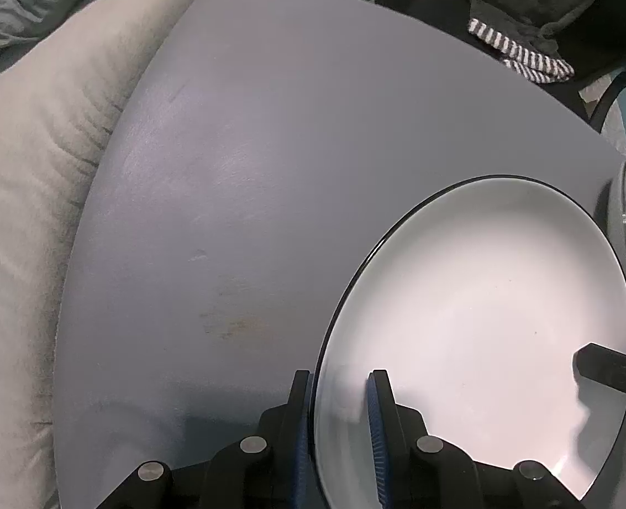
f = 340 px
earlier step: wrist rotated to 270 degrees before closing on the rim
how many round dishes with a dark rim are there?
just one
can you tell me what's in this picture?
a black gripper has its jaws around the rim of a round, dark-edged dish on a smooth surface, with something soft and padded along the left side.
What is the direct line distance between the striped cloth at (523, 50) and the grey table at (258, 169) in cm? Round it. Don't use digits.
Sixty-one centimetres.
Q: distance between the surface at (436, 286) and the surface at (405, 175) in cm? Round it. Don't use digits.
Five centimetres.
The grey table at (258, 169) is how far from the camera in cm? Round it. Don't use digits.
Twelve centimetres.
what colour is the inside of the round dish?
it's white.
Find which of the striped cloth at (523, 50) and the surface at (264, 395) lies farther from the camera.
The striped cloth at (523, 50).
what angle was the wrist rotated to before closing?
it was rotated to 270 degrees.
